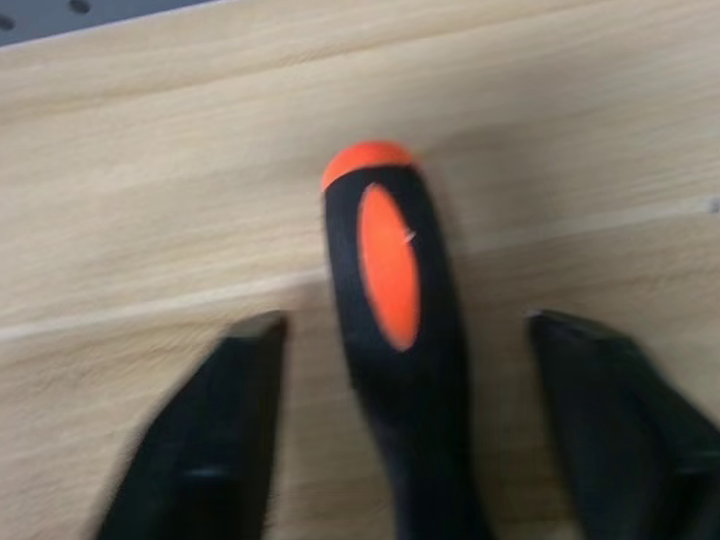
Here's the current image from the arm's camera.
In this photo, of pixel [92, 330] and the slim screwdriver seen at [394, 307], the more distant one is pixel [92, 330].
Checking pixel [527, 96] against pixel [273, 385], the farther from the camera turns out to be pixel [527, 96].
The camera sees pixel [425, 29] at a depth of 15.3 centimetres.
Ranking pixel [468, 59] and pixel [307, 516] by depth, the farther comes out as pixel [468, 59].
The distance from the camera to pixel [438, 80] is 14.5 centimetres.
